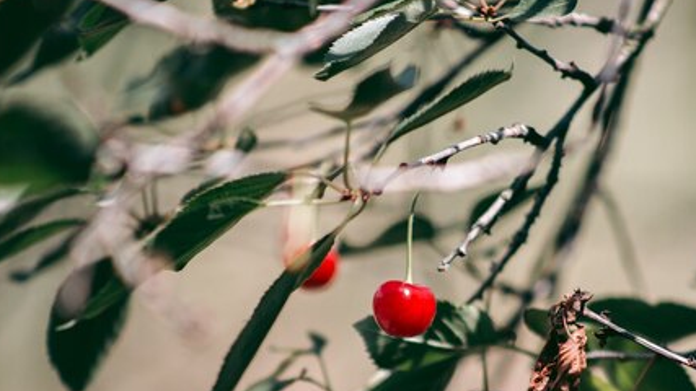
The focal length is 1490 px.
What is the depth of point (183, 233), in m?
0.428
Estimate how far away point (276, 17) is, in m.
0.545
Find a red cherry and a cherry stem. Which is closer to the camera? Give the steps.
Red cherry: at (403, 308), depth ≈ 45.3 cm
Cherry stem: at (411, 241), depth ≈ 50.7 cm
Depths: 45.3 < 50.7
Closer to the camera: red cherry
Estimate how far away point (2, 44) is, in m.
0.440
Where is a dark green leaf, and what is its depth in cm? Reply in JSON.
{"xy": [258, 329], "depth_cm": 42.3}
